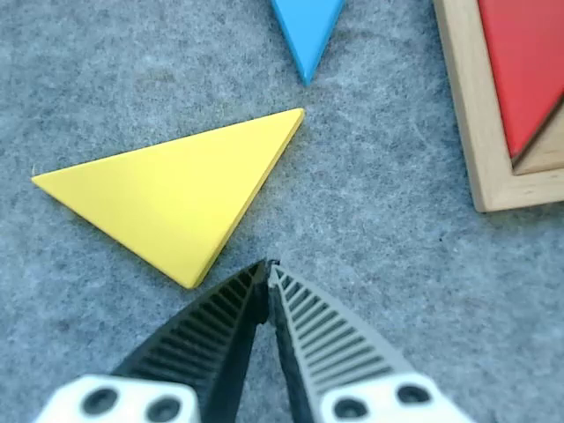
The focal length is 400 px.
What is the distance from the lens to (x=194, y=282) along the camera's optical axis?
123 mm

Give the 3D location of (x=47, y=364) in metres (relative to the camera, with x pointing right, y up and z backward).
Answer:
(-0.079, -0.051, -0.135)

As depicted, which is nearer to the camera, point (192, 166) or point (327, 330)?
point (327, 330)

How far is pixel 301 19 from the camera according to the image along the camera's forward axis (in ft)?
0.406

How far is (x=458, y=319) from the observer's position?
0.122 m

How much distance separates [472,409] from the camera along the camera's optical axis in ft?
0.394

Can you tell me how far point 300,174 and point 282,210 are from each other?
0.042 feet

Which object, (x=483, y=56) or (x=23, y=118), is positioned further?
(x=23, y=118)

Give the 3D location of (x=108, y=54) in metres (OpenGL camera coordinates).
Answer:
(-0.060, 0.055, -0.139)

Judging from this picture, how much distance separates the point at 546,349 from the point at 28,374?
0.167 metres

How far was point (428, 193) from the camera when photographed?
4.92 inches

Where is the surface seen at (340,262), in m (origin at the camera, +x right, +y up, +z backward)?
(0.019, -0.016, -0.127)

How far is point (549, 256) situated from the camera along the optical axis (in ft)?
0.395

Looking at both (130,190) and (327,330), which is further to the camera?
(130,190)

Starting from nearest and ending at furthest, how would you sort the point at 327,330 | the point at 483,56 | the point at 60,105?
1. the point at 327,330
2. the point at 483,56
3. the point at 60,105

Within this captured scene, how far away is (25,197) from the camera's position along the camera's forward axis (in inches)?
5.48

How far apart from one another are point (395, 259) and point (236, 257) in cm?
5.1

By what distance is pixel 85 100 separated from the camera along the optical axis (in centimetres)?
13.9

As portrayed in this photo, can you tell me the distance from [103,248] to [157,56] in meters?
0.068

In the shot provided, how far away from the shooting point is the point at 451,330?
0.122m

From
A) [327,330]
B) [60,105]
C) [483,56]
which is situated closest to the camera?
[327,330]

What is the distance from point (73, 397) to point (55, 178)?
0.085m

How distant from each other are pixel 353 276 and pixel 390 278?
0.011 meters
